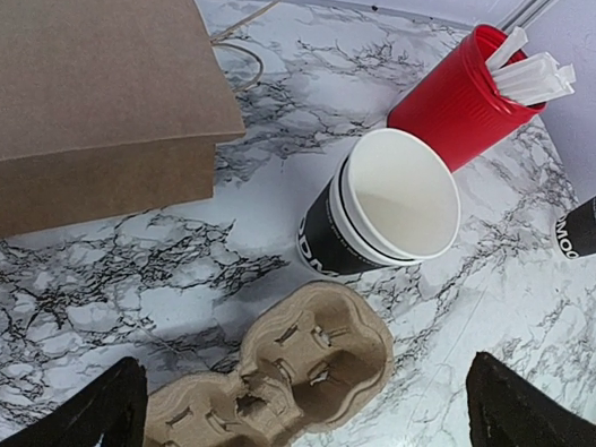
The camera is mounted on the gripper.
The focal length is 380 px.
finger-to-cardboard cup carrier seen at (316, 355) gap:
22 centimetres
